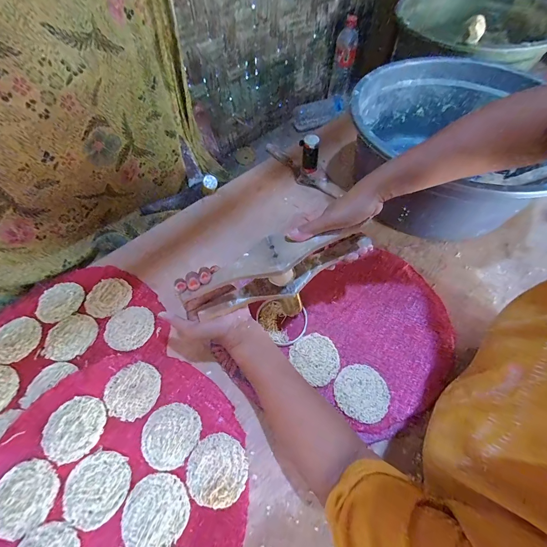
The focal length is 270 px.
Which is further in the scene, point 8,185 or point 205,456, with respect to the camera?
point 8,185

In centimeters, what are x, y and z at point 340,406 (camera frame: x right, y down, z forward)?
(9.9, 19.8, 40.6)

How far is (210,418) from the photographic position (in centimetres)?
40.2

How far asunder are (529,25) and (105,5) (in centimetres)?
104.2

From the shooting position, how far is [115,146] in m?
0.525

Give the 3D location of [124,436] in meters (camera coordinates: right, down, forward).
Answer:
(-0.212, 0.233, 0.390)

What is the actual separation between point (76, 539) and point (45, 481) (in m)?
0.083

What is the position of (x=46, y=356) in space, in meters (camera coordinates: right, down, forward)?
(-0.377, 0.138, 0.453)

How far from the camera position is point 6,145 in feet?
1.314

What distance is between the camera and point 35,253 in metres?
0.541

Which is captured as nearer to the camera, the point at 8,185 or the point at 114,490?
the point at 114,490

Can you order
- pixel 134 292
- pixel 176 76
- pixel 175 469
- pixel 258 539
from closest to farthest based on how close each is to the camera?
1. pixel 258 539
2. pixel 175 469
3. pixel 134 292
4. pixel 176 76

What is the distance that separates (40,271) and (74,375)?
262 millimetres

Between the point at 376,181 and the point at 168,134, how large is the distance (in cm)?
46.3

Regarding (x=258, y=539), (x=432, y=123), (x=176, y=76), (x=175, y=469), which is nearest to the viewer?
(x=258, y=539)

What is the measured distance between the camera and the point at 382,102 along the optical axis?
0.633m

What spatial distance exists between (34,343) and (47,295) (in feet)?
0.316

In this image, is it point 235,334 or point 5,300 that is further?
point 5,300

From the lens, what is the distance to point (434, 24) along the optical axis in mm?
843

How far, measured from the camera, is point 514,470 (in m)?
0.198

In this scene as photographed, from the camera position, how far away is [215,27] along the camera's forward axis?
621 millimetres

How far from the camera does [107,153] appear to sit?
0.520m

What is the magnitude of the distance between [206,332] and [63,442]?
0.246m
